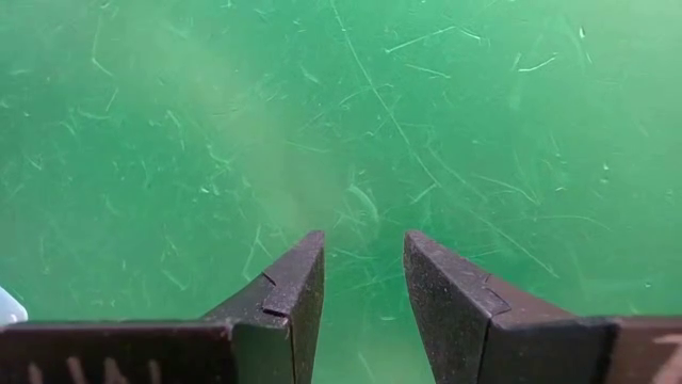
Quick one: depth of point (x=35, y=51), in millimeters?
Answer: I'd say 226 mm.
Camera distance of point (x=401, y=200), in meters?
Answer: Roughly 0.160 m from the viewpoint.
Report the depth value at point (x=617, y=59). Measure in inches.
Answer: 5.9 in, roughly.
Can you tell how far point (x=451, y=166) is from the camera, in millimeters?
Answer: 157 mm.
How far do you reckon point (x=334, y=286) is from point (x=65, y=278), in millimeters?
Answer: Around 156 mm, point to point.
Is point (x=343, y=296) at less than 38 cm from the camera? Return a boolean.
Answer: true
